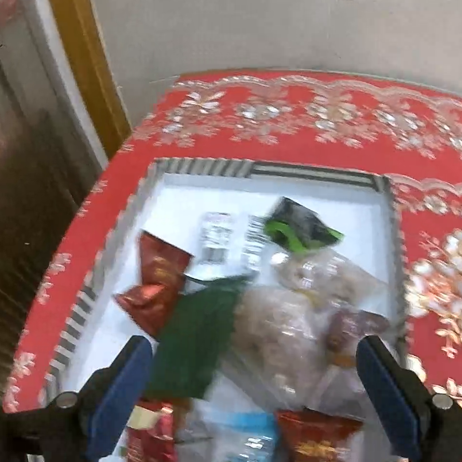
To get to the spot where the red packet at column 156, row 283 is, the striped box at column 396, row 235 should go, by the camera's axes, 17.4cm to the left, 3.5cm down and 1.5cm back.
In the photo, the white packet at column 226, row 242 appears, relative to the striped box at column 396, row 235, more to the left.
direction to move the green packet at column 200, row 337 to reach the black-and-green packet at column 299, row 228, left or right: right
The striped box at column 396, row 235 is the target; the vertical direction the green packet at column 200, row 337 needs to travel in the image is up.
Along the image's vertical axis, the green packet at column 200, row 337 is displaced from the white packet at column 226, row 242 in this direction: down.
